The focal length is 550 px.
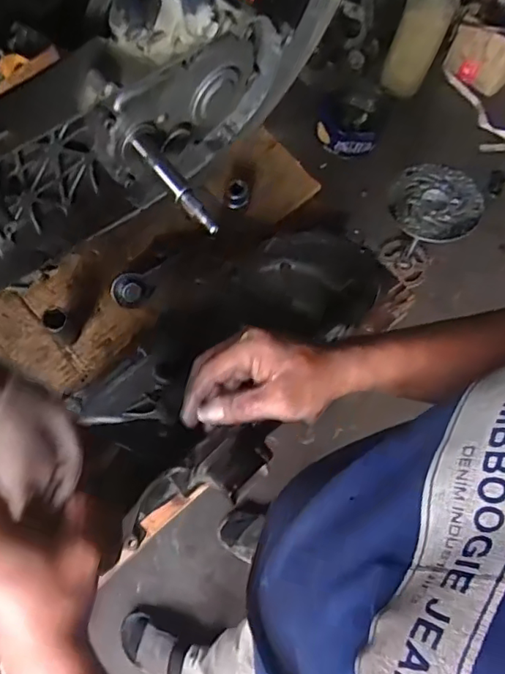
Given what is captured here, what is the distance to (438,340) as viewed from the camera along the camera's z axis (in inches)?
17.68

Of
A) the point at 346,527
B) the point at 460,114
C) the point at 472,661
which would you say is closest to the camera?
the point at 472,661

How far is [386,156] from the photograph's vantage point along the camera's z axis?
5.654ft

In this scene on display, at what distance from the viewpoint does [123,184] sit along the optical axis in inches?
19.55

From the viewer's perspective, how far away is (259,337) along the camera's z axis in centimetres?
42.5

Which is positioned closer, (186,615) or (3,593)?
(3,593)

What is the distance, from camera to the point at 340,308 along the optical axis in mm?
647

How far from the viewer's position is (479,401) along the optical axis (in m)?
0.297

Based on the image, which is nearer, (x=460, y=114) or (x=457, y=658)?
(x=457, y=658)

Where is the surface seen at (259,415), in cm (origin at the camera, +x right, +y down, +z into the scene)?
(0.3, 6.3, 41.7)

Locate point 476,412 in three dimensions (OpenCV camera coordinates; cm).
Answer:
(11.2, 4.2, 29.2)

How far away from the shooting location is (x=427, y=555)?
269 mm

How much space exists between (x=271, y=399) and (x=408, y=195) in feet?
3.587

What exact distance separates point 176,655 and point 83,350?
794mm

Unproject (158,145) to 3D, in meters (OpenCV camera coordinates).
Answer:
(-0.079, -0.147, 0.463)

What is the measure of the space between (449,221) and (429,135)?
535mm

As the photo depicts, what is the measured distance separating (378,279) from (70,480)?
1.392 feet

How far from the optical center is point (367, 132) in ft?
5.709

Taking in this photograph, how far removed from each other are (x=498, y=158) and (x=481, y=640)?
1831mm

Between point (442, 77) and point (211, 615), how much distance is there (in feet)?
5.401

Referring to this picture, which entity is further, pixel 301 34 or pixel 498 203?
pixel 498 203

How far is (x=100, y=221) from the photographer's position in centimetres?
51.2

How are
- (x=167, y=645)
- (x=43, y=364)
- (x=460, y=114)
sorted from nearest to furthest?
(x=43, y=364) < (x=167, y=645) < (x=460, y=114)
